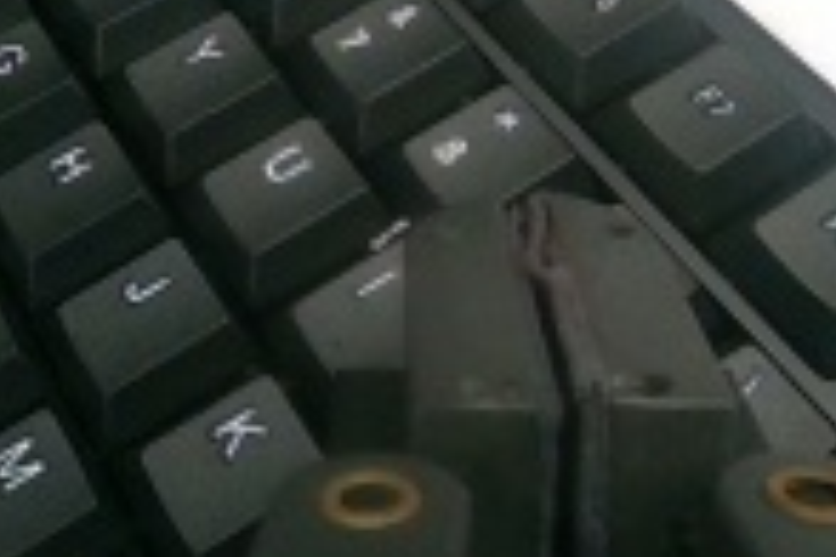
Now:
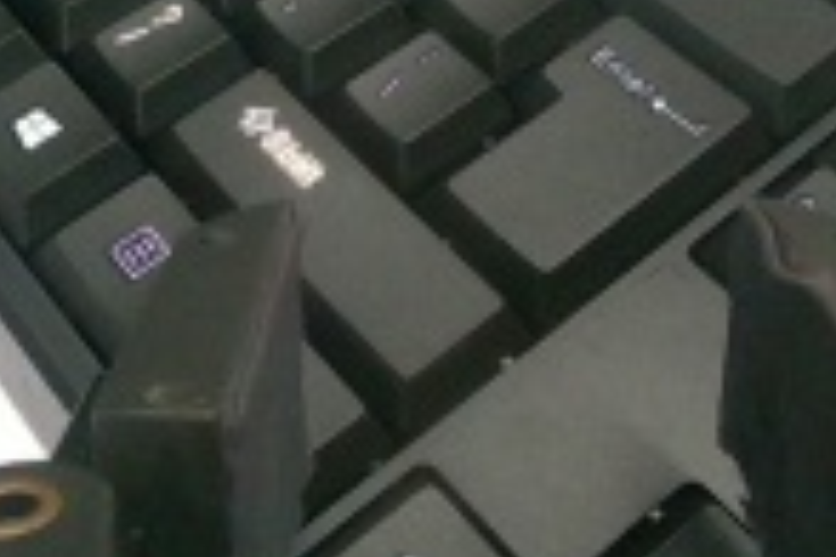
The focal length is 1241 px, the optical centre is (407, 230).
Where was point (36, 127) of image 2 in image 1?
out of view
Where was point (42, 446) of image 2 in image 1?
out of view
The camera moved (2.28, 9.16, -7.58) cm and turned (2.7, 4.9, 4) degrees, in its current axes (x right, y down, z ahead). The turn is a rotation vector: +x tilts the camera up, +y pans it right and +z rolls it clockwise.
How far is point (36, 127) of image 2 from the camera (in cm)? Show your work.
In image 1: out of view, so can't triangulate
Depth ≈ 15.0 cm
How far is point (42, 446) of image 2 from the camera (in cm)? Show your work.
In image 1: out of view, so can't triangulate
Depth ≈ 14.6 cm
